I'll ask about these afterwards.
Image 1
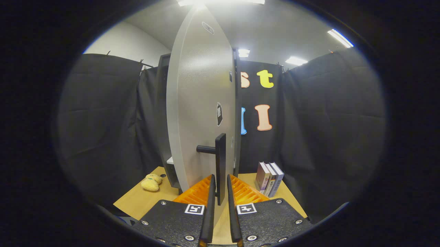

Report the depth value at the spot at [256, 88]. 118.9 centimeters
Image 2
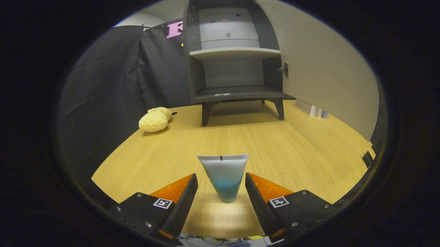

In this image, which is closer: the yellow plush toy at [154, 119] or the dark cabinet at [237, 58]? the yellow plush toy
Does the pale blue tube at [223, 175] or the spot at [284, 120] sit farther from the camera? the spot at [284, 120]
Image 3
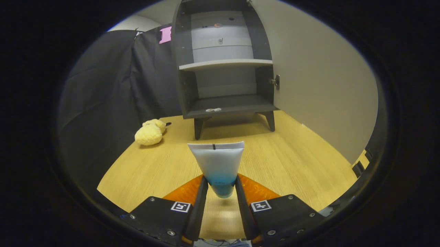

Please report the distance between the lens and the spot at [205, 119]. 42.2 centimeters
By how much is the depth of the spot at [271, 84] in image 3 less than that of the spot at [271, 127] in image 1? 82.9 centimeters
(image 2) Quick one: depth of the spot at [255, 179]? 12.3 centimeters
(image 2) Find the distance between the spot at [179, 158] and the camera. 27.1 centimeters
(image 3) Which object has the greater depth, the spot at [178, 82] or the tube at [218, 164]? the spot at [178, 82]
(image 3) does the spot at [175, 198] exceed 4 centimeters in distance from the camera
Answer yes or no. yes
